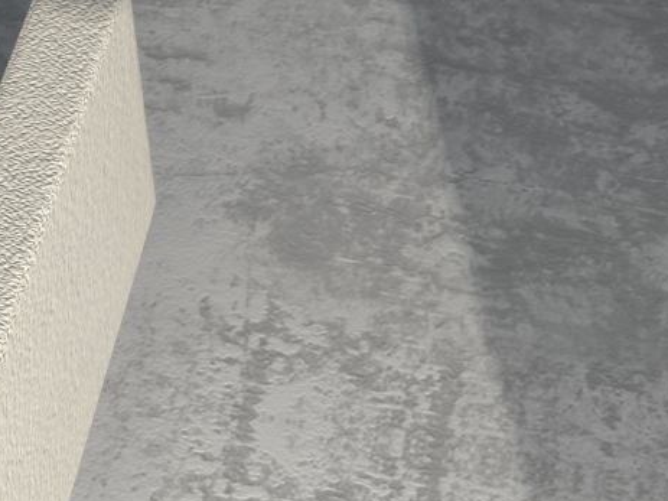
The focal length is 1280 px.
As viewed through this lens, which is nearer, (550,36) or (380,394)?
(380,394)

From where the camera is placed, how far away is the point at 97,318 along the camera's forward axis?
56.4 inches

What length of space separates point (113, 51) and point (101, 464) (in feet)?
1.99

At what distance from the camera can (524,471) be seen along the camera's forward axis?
168 cm

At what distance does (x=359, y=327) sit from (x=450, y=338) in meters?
0.13

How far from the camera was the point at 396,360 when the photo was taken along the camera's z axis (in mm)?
1748

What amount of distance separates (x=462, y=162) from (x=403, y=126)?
4.2 inches

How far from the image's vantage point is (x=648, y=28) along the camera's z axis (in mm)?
2060

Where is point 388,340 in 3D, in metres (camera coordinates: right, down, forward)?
(0.07, 0.12, 1.76)

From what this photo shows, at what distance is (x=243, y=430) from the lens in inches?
66.3

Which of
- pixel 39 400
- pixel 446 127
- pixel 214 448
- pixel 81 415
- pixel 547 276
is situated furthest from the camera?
pixel 446 127

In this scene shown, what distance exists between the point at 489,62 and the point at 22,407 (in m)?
1.08

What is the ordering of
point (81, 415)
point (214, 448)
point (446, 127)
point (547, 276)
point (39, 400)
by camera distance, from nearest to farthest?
point (39, 400) < point (81, 415) < point (214, 448) < point (547, 276) < point (446, 127)

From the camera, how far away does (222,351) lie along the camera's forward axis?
1.74m

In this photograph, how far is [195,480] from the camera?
1.65 metres

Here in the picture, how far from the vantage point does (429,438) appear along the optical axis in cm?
169

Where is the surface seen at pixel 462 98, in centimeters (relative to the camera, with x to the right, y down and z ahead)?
(20, -23, 197)

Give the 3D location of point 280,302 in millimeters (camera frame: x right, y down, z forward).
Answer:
(-75, 73, 1782)

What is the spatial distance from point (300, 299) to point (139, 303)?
0.23 m

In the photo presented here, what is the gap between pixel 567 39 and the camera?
204 cm

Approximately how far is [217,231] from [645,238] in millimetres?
615

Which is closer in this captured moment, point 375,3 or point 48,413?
point 48,413

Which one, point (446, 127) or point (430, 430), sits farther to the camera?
point (446, 127)
